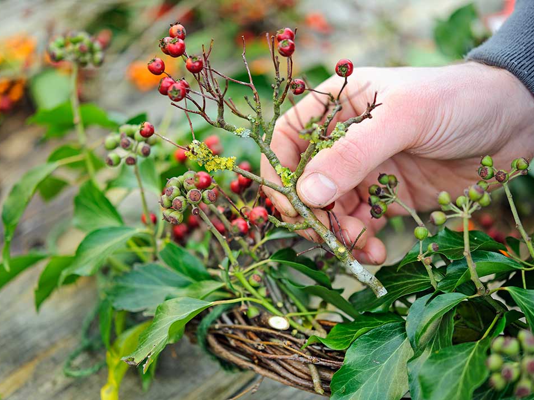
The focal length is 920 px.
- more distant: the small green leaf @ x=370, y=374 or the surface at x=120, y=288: surface at x=120, y=288
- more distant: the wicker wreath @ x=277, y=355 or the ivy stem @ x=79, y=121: ivy stem
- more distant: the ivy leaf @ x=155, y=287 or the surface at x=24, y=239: surface at x=24, y=239
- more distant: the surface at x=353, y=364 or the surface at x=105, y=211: surface at x=105, y=211
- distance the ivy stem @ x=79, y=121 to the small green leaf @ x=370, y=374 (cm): 31.3
